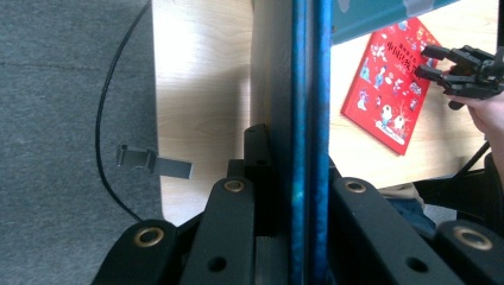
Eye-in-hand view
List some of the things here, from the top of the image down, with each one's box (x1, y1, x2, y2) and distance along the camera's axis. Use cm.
red book: [341, 18, 439, 154], 46.0 cm
gray metal bracket: [116, 145, 193, 179], 31.5 cm

